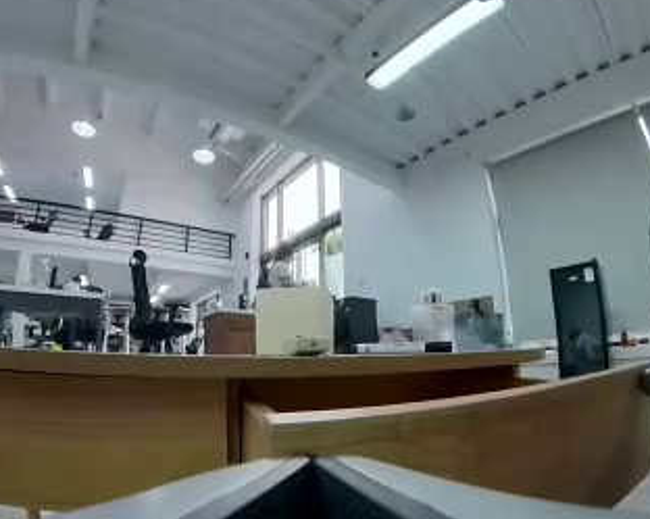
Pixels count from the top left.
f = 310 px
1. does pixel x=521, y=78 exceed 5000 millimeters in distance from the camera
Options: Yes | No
No
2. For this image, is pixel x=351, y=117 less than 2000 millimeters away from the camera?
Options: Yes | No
No
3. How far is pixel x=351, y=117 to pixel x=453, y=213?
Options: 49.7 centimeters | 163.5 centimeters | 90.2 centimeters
163.5 centimeters
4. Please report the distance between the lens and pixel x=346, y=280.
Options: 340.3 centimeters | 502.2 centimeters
502.2 centimeters
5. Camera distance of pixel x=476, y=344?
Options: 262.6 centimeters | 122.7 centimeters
262.6 centimeters
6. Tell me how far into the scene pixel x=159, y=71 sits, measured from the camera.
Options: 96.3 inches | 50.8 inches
96.3 inches
